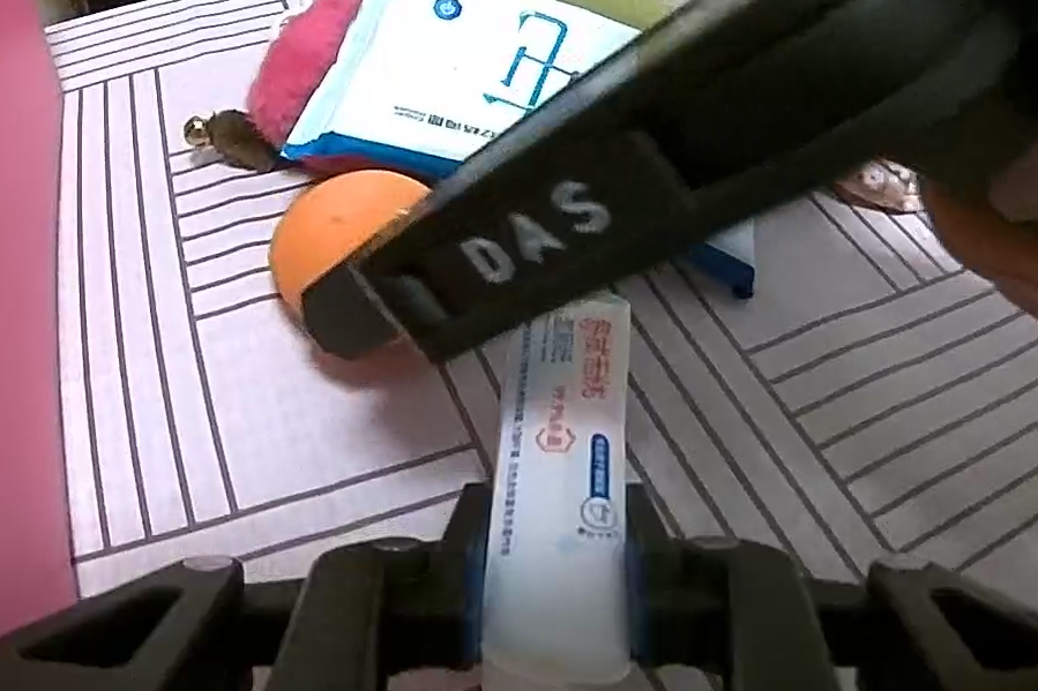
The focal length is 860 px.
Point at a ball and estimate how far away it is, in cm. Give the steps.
Location: (336, 213)
Edges: (275, 279), (388, 171)
Apparent size = √((388 − 275)² + (279 − 171)²) = 156 px
True size ≈ 3.5 cm
Distance = focal length × true size ÷ apparent size = 860 × 3.5 ÷ 156 = 19.3 cm
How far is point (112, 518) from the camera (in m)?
0.170
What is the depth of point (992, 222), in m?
0.119
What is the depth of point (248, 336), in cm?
20.8
